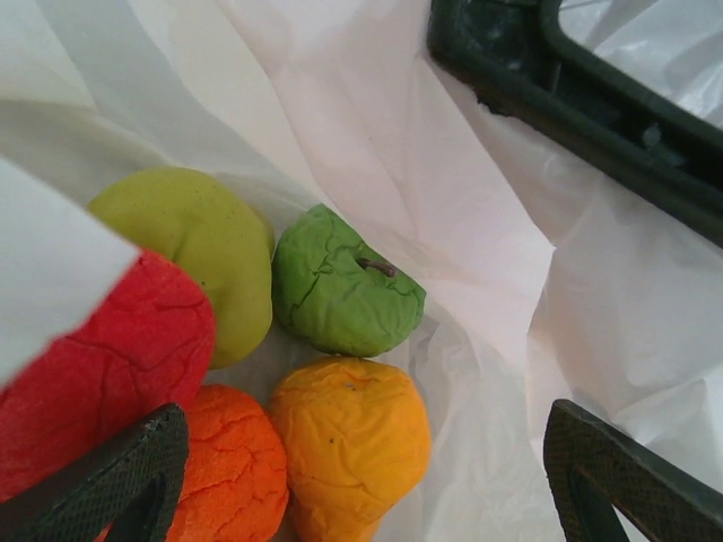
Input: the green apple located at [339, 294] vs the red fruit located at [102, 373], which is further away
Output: The green apple.
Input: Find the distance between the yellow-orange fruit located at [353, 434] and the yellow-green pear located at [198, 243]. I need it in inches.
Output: Around 3.3 in.
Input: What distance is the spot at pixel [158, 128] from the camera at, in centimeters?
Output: Around 20.7 cm.
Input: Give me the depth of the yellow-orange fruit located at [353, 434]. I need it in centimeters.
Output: Around 15.4 cm.
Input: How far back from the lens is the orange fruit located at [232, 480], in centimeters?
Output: Around 13.1 cm.
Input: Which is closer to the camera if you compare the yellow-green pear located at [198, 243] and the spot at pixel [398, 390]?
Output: The yellow-green pear located at [198, 243].
